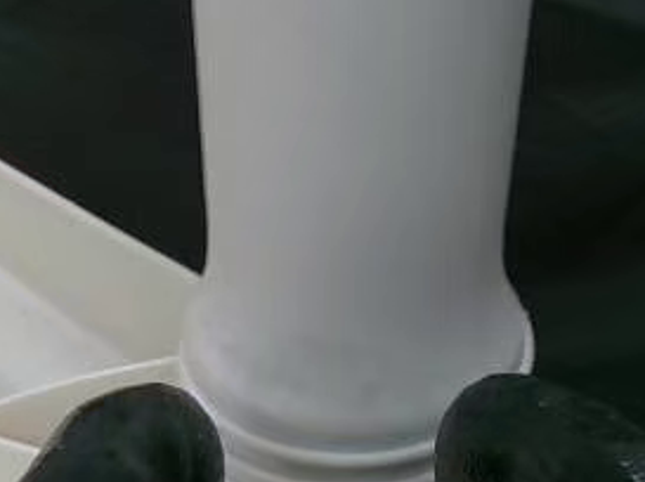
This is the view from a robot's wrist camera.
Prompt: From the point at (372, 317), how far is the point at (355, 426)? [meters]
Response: 0.013 m

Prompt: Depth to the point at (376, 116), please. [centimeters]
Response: 10.1 cm

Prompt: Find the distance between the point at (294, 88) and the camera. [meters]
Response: 0.101 m

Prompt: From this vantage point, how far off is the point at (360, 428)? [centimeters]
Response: 11.2 cm

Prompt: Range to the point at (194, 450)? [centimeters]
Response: 8.8 cm

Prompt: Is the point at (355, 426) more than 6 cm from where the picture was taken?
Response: yes

